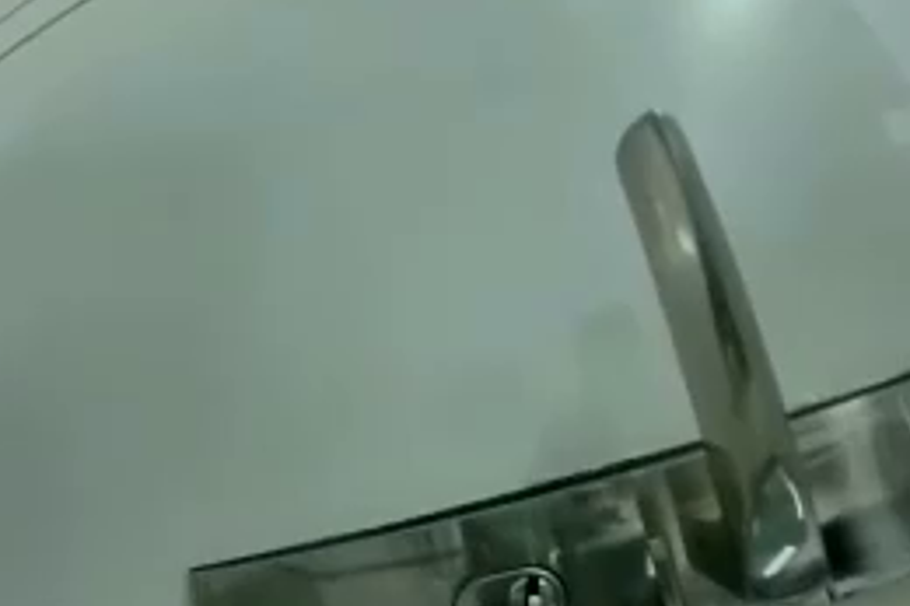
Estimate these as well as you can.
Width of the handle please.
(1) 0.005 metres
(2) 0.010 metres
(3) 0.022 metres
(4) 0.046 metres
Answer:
3
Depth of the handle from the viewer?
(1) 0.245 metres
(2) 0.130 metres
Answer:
2
